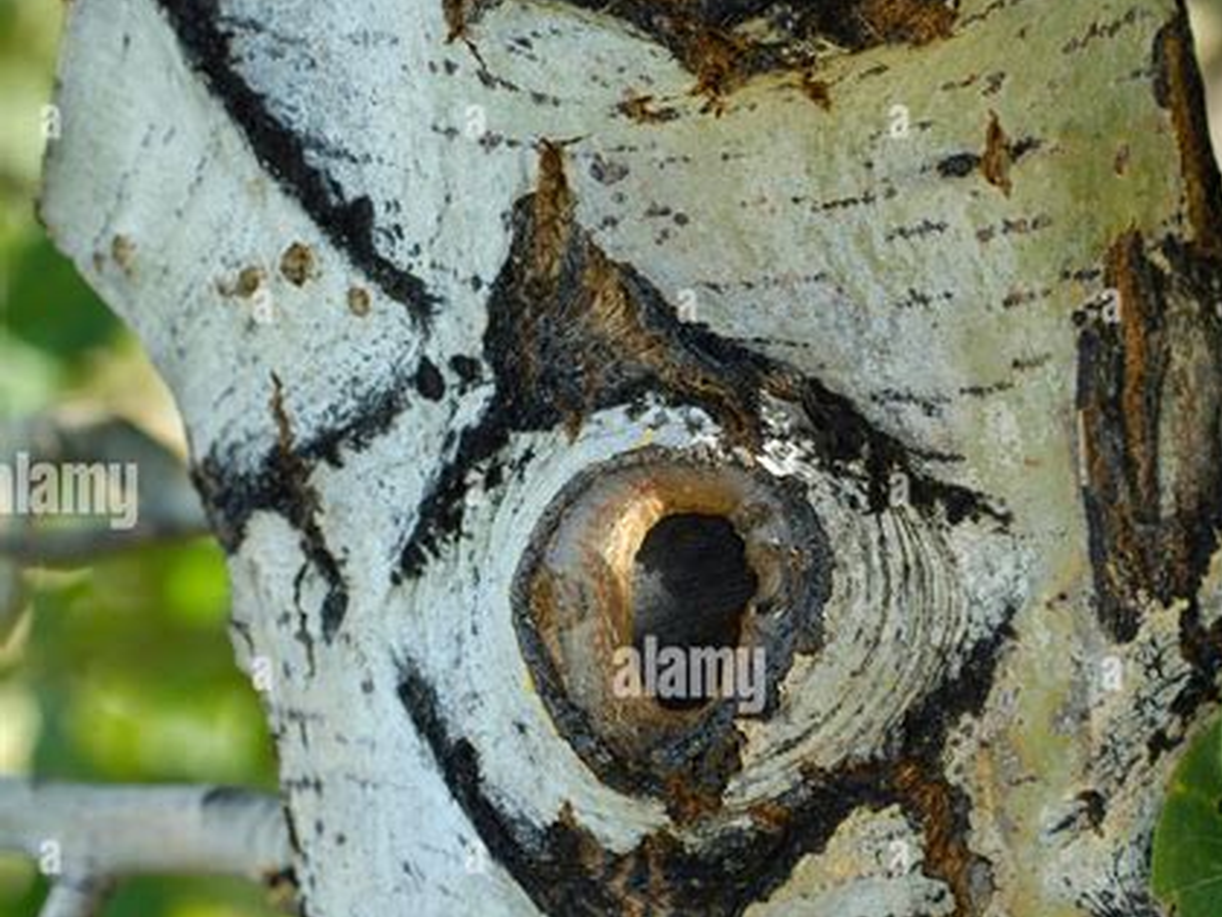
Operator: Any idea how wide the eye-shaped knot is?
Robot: 6 centimetres
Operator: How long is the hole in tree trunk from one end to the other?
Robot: 4 centimetres
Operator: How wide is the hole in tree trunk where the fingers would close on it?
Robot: 2 centimetres
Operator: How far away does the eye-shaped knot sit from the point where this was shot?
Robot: 77 centimetres
